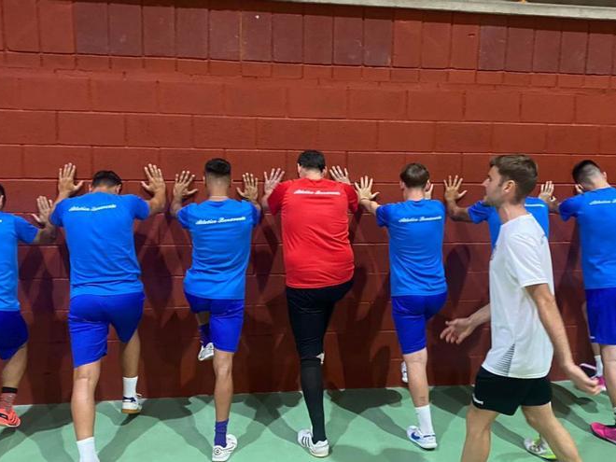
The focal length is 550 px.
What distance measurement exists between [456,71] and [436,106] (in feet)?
1.21

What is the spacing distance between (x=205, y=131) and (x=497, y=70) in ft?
8.36

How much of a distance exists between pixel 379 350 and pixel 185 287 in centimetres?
182

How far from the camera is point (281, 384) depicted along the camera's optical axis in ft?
15.7

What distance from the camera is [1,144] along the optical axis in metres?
4.37

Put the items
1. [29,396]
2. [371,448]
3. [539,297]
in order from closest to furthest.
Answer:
[539,297] < [371,448] < [29,396]

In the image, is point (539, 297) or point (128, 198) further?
point (128, 198)

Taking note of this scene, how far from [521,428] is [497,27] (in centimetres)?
331

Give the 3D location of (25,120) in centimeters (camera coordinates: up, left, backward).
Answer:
(85, 217, -438)

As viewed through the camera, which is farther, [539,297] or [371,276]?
[371,276]

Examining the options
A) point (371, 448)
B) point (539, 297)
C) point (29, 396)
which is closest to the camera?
point (539, 297)

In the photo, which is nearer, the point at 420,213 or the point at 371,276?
the point at 420,213

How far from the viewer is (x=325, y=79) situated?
4593 mm

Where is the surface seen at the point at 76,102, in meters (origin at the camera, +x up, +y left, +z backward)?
(1.00, 1.80, -4.39)

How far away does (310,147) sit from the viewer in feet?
15.0

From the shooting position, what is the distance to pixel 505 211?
2.84 metres

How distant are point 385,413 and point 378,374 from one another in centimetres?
47

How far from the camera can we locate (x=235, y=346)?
3.98 metres

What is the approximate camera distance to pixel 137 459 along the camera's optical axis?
3810 mm

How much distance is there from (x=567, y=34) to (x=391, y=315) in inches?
115

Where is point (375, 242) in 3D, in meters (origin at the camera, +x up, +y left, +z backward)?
(-0.10, -0.59, -4.72)

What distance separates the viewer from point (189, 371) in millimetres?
4728

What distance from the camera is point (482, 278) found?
190 inches
